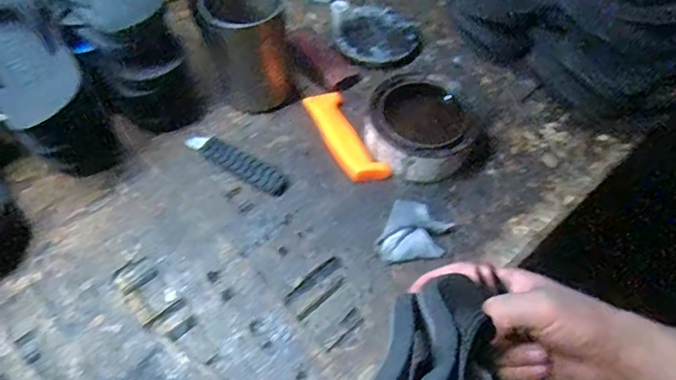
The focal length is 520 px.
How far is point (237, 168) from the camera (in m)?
0.493
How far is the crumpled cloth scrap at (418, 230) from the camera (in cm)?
46.2
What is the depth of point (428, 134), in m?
0.484
